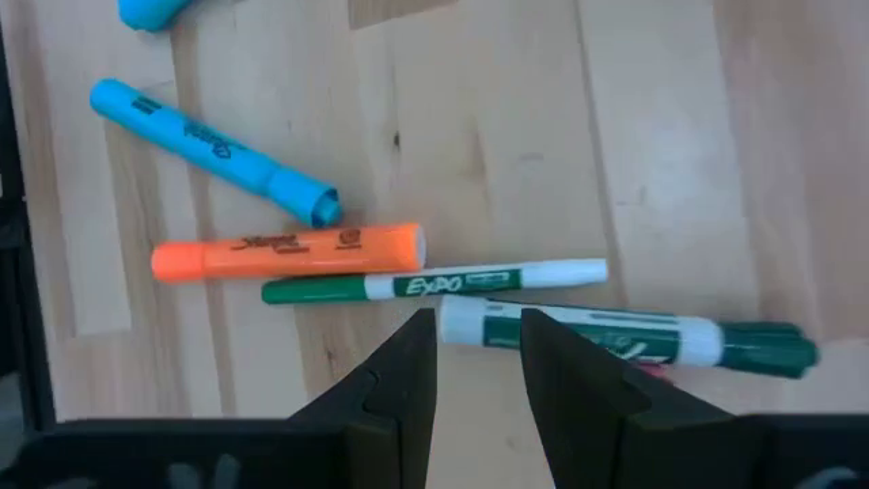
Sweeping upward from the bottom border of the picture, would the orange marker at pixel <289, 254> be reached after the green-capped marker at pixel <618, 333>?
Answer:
Yes
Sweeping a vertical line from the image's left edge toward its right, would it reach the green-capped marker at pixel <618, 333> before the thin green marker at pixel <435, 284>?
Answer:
No
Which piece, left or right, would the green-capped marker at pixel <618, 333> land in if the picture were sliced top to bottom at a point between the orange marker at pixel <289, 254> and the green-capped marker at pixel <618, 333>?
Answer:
Right
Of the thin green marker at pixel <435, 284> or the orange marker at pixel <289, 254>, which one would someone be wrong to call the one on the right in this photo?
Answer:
The orange marker
